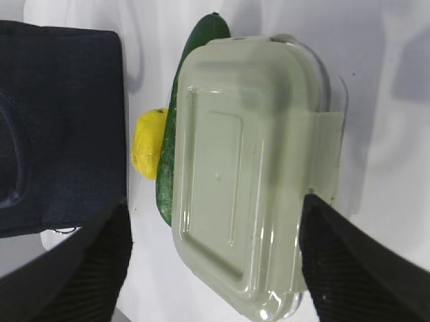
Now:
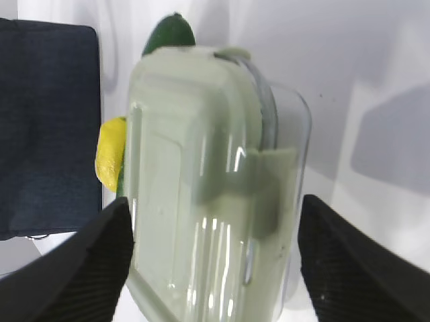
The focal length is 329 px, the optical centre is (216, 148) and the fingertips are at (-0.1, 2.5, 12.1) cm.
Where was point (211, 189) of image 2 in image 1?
[274, 150]
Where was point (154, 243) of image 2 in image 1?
[212, 206]
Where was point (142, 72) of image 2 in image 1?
[196, 61]
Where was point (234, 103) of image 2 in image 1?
[295, 76]
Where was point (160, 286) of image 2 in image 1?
[219, 243]
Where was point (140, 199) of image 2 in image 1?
[195, 169]
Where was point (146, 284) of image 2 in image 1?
[203, 245]
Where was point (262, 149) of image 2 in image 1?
[319, 112]
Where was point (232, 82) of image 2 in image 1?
[292, 59]
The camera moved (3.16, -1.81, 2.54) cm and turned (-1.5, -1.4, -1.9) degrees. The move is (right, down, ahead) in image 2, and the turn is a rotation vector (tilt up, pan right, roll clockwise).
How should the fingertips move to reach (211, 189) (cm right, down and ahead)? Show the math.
Same point in image 1: (274, 150)
Lens distortion: small
Without the rotation = (274, 150) rotated by (1.5, 1.4, 1.9) degrees = (282, 143)
Disparity in x = 282 - 211 = 71 px
Pixels from centre = 282 - 216 = 66 px
Depth = (focal length * move right - pixels from centre * move ahead) / disparity = (329 * 3.16 - 66 * 2.54) / 71 = (1039.64 - 167.64) / 71 = 872 / 71 = 12.3 cm
Right of the camera = (x - centre x) * depth / focal length = (211 - 216) * 12.3 / 329 = -0.2 cm
Down from the camera = (y - centre y) * depth / focal length = (189 - 148) * 12.3 / 329 = 1.5 cm
From the fingertips = (right, down, depth) - fingertips = (-0.2, 1.5, 12.3) - (-0.1, 2.5, 12.1) = (-0.1, -1.0, 0.2) cm
Between the fingers? maybe
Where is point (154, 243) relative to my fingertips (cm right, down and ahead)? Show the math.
Same point in image 1: (212, 206)
Lens distortion: small
Without the rotation = (212, 206) rotated by (1.5, 1.4, 1.9) degrees = (218, 197)
Disparity in x = 218 - 154 = 64 px
Pixels from centre = 218 - 216 = 2 px
Depth = (focal length * move right - pixels from centre * move ahead) / disparity = (329 * 3.16 - 2 * 2.54) / 64 = (1039.64 - 5.08) / 64 = 1034.56 / 64 = 16.2 cm
Right of the camera = (x - centre x) * depth / focal length = (154 - 216) * 16.2 / 329 = -3.1 cm
Down from the camera = (y - centre y) * depth / focal length = (243 - 148) * 16.2 / 329 = 4.7 cm
From the fingertips = (right, down, depth) - fingertips = (-3.1, 4.7, 16.2) - (-0.1, 2.5, 12.1) = (-3.0, 2.2, 4.1) cm
Between the fingers? no
